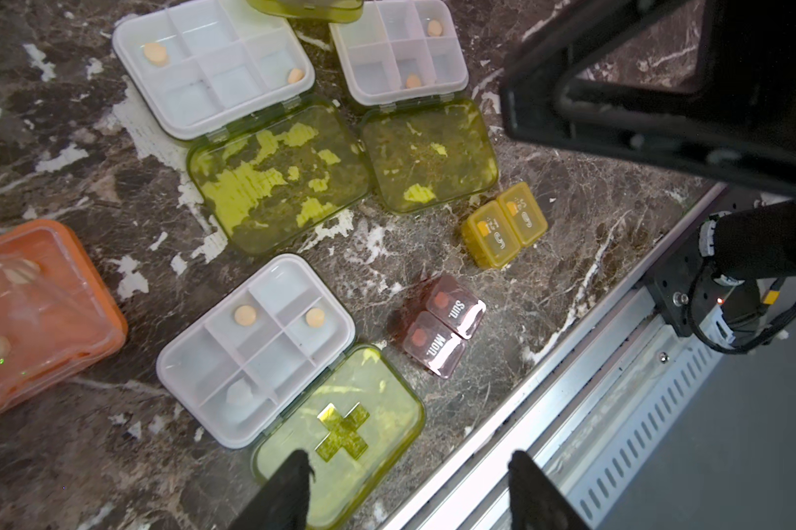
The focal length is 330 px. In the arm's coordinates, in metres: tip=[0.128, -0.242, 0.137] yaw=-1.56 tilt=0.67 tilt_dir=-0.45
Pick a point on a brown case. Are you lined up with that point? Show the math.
Brown case: pixel (441, 325)
Spot straight below the gripper: (341, 387)
Offset right in the image: about 0.060 m
Offset up in the image: about 0.037 m
Image right, in the arm's axes = (cos(yaw), sin(yaw)) = (cos(-1.56), sin(-1.56)) = (0.011, -1.000)
Image up, in the arm's axes = (-sin(yaw), cos(yaw)) = (1.000, 0.011)
Move = offset right * image right + offset up * image up = 0.060 * (0.011, -1.000) + 0.037 * (1.000, 0.011) = (0.038, -0.060) m
Target = tip + move = (0.128, -0.242) + (0.038, -0.060) = (0.166, -0.302) m
Distance to move = sqrt(0.038^2 + (-0.060)^2) = 0.071 m
Lined up (within 0.02 m)? 0.071 >= 0.02, so no
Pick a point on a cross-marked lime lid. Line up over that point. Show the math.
Cross-marked lime lid: pixel (340, 436)
Spot straight below the gripper: (341, 387)
Offset right in the image: about 0.000 m
Offset up in the image: about -0.028 m
Image right, in the arm's axes = (cos(yaw), sin(yaw)) = (cos(-1.56), sin(-1.56)) = (0.011, -1.000)
Image up, in the arm's axes = (-sin(yaw), cos(yaw)) = (1.000, 0.011)
Move = offset right * image right + offset up * image up = 0.000 * (0.011, -1.000) + (-0.028) * (1.000, 0.011) = (-0.028, 0.000) m
Target = tip + move = (0.128, -0.242) + (-0.028, 0.000) = (0.100, -0.242) m
Distance to move = sqrt((-0.028)^2 + 0.000^2) = 0.028 m
Lined up before moving (within 0.02 m)? 0.028 >= 0.02, so no
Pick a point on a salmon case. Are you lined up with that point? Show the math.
Salmon case: pixel (21, 312)
Spot straight below the gripper: (341, 387)
Offset right in the image: about -0.154 m
Offset up in the image: about 0.045 m
Image right, in the arm's axes = (cos(yaw), sin(yaw)) = (cos(-1.56), sin(-1.56)) = (0.011, -1.000)
Image up, in the arm's axes = (-sin(yaw), cos(yaw)) = (1.000, 0.011)
Move = offset right * image right + offset up * image up = -0.154 * (0.011, -1.000) + 0.045 * (1.000, 0.011) = (0.043, 0.154) m
Target = tip + move = (0.128, -0.242) + (0.043, 0.154) = (0.171, -0.088) m
Distance to move = sqrt(0.043^2 + 0.154^2) = 0.160 m
Lined up (within 0.02 m)? 0.160 >= 0.02, so no
